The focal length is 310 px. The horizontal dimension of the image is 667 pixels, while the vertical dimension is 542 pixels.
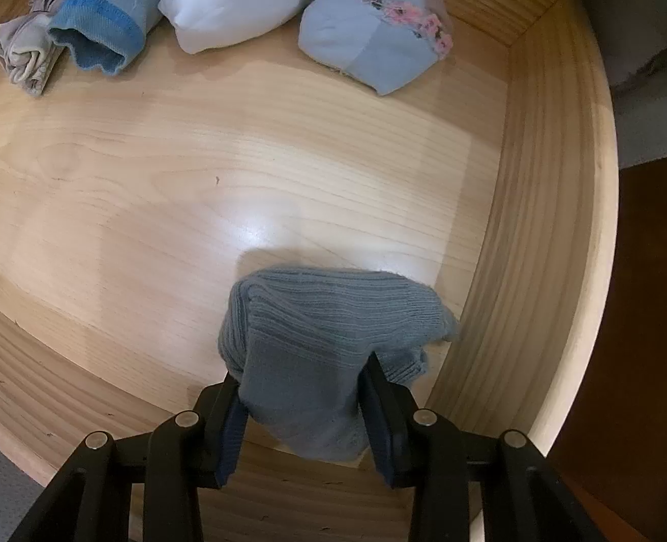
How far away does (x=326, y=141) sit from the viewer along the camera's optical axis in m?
0.146

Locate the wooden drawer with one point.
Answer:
[545,240]

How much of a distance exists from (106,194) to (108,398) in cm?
11.5

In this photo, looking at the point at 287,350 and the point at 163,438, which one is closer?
the point at 163,438

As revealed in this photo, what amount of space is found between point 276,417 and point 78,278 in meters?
0.139

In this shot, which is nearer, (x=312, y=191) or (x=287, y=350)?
(x=287, y=350)

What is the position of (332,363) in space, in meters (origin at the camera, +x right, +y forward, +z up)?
(0.000, 0.102, -0.032)

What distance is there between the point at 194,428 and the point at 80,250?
0.136 metres

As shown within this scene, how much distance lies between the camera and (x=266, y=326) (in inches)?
3.91

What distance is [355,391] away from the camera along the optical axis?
0.341 ft

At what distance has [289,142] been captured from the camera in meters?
0.143

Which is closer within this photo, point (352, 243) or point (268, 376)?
point (268, 376)

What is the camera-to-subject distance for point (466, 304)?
6.05 inches

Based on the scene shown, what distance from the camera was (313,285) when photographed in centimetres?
11.0

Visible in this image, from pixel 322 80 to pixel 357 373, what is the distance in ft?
0.475

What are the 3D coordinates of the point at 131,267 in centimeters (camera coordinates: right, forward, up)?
(-10.5, 13.7, 0.3)

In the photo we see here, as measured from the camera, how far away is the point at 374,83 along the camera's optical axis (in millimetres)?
140

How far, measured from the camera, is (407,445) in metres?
0.072

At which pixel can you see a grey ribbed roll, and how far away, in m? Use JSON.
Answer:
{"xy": [320, 342], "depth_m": 0.103}
